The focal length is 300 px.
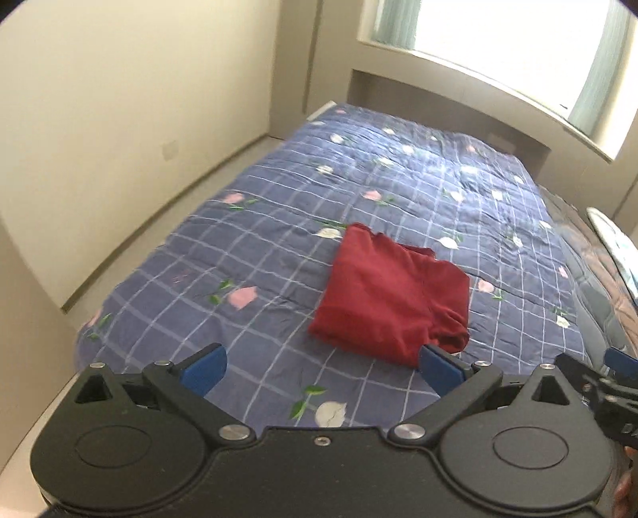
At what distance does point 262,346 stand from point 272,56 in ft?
6.65

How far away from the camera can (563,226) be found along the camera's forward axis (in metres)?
0.97

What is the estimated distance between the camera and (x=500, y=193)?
917 millimetres

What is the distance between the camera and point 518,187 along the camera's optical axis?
38.73 inches

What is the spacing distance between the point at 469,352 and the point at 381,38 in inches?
86.85

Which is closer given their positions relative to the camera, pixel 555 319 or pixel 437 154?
pixel 555 319

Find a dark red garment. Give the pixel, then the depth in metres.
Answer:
[393, 296], 0.485 metres

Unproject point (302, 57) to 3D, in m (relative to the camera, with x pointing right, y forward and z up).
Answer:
(-0.143, 1.600, 1.448)

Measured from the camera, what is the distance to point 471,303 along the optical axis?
0.55 metres

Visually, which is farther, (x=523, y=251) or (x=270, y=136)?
(x=270, y=136)

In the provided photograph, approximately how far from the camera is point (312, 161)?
33.44 inches

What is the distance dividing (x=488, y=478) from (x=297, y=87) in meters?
2.20

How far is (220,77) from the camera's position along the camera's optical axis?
52.14 inches

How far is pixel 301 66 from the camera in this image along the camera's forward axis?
1.65 metres

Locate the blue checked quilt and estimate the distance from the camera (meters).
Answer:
(255, 255), 0.565 meters

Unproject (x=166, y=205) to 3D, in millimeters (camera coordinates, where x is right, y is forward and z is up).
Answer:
(-844, 1411, 374)

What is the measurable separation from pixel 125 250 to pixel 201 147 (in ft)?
2.32

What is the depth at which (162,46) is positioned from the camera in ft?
2.82

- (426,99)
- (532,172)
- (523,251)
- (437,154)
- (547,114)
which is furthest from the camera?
(426,99)
